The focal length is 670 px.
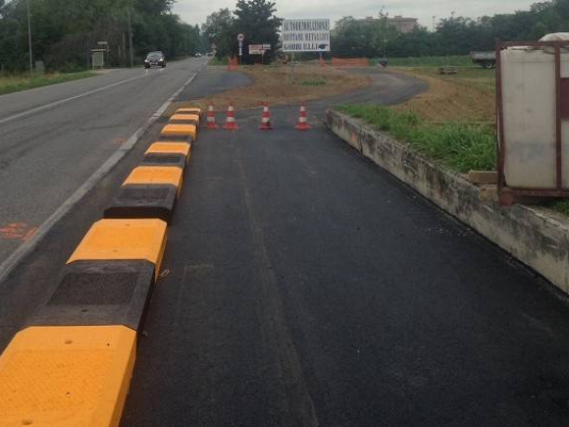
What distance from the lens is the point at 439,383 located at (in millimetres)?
4048

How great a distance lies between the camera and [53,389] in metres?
3.57

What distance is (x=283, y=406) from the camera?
3764mm

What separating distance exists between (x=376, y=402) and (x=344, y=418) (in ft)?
0.84

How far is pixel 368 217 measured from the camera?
26.3ft

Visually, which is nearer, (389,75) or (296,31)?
(296,31)

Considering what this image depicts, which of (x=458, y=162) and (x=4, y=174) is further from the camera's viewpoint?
(x=4, y=174)

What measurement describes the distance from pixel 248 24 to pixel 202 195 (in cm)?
6329

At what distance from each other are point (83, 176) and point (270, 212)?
12.6ft

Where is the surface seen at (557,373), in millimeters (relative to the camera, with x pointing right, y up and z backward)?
(1688, -988, -4170)

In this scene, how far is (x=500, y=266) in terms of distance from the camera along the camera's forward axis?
6.16 meters

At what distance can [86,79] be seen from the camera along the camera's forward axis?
47.1 metres

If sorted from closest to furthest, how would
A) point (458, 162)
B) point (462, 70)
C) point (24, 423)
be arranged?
point (24, 423) → point (458, 162) → point (462, 70)

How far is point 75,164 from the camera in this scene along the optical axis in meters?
11.7

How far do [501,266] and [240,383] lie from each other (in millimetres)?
3151

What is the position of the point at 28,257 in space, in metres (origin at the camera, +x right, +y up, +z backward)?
(-2.43, -0.42, -6.39)

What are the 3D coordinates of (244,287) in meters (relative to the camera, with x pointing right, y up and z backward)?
(-0.33, -0.61, -5.61)

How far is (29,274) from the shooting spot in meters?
5.92

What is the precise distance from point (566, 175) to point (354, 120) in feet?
29.0

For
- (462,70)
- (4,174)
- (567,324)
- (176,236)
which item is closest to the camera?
(567,324)

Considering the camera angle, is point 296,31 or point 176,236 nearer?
point 176,236

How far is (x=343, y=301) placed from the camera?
530cm

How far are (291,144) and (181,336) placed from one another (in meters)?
9.84
